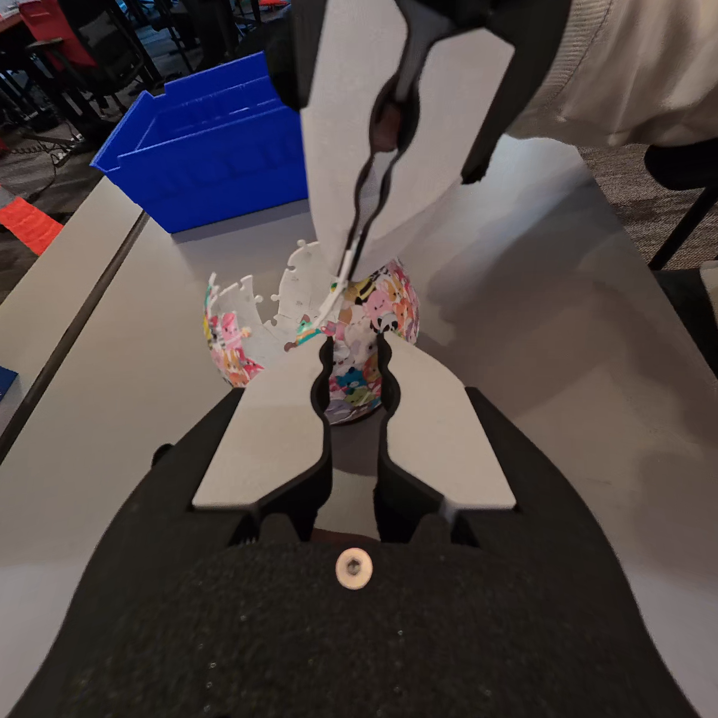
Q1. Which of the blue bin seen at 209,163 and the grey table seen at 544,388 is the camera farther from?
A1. The blue bin.

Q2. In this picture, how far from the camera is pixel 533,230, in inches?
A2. Roughly 11.5 inches.

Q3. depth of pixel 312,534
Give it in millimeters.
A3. Roughly 198 millimeters.

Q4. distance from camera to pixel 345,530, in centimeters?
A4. Roughly 19.6 centimeters.

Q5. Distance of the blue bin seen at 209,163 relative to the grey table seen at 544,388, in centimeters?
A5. Roughly 40.9 centimeters.

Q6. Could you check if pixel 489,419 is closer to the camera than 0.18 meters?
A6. Yes.

